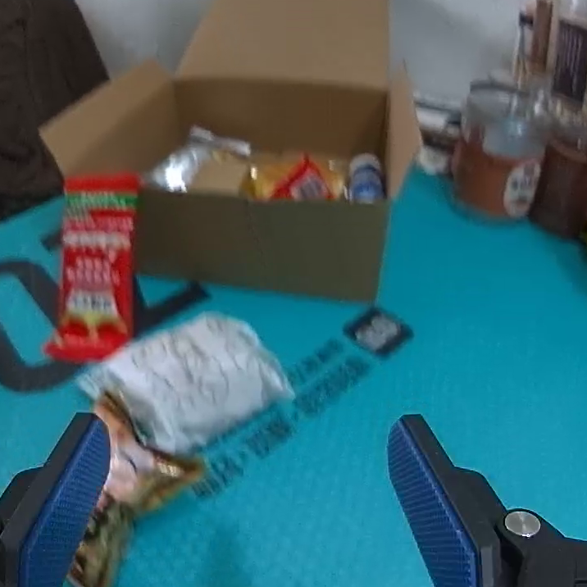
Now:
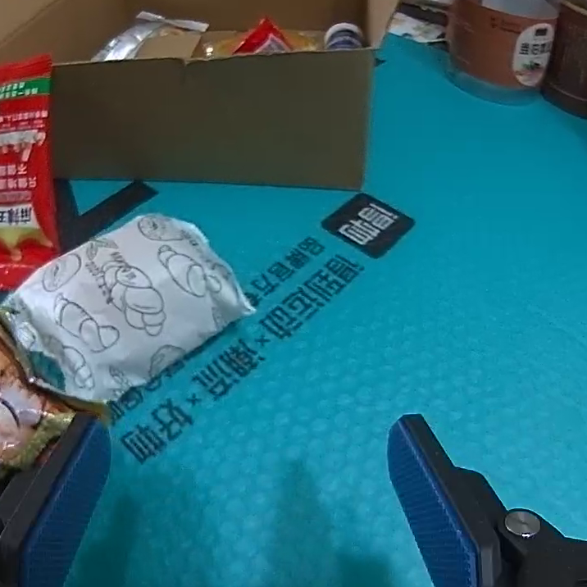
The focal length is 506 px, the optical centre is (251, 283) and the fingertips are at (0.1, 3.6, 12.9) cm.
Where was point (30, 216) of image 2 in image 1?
[111, 305]
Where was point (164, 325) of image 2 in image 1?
[227, 400]
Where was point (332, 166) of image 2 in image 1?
[351, 284]
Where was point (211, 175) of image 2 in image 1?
[255, 283]
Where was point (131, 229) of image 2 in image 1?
[201, 325]
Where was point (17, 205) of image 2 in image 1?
[100, 294]
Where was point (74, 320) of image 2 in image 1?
[162, 392]
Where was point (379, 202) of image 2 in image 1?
[387, 314]
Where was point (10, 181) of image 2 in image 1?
[96, 275]
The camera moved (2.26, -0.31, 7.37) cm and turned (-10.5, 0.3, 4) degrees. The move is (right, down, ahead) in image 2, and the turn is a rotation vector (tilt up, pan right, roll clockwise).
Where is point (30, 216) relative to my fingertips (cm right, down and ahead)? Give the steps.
Match in image 1: (111, 305)
Lens distortion: too large to triangulate
Depth ~ 25.4 cm
Right of the camera ~ -11.9 cm
Down from the camera ~ -3.6 cm
From the fingertips = (right, down, depth) - fingertips = (-11.9, -3.6, 25.4) - (0.1, 3.6, 12.9) = (-12.0, -7.2, 12.5) cm
Would the fingertips close on that exact spot? no
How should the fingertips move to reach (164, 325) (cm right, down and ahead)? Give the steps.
Match in image 1: (227, 400)
Lens distortion: small
Without the rotation = (227, 400) rotated by (10.5, -0.3, -4) degrees = (230, 307)
Shift in x = 230 - 164 = 66 px
Pixels from centre = 230 - 251 = -21 px
Depth = (focal length * move right - pixels from centre * move ahead) / shift = (506 * 2.26 - (-21) * 7.37) / 66 = (1143.56 - (-154.77)) / 66 = 1298.33 / 66 = 19.7 cm
Right of the camera = (x - centre x) * depth / focal length = (164 - 251) * 19.7 / 506 = -3.4 cm
Down from the camera = (y - centre y) * depth / focal length = (325 - 283) * 19.7 / 506 = 1.6 cm
From the fingertips = (right, down, depth) - fingertips = (-3.4, 1.6, 19.7) - (0.1, 3.6, 12.9) = (-3.5, -2.0, 6.8) cm
Would the fingertips close on that exact spot? no
